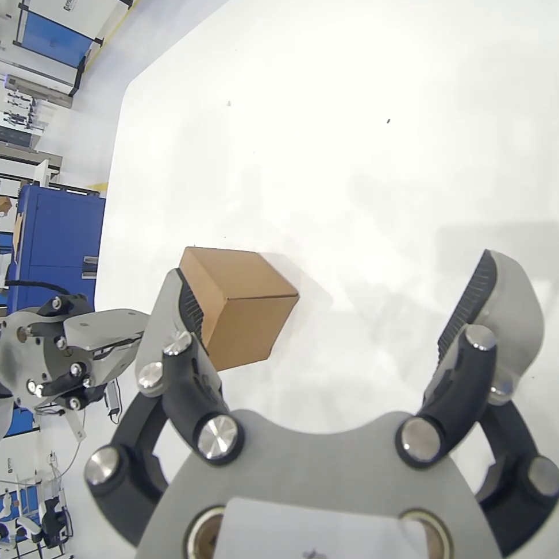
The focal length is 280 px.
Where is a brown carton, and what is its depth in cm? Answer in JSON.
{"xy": [246, 301], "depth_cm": 20.9}
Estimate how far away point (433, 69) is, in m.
0.21
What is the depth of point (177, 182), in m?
0.44
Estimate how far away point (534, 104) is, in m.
0.17
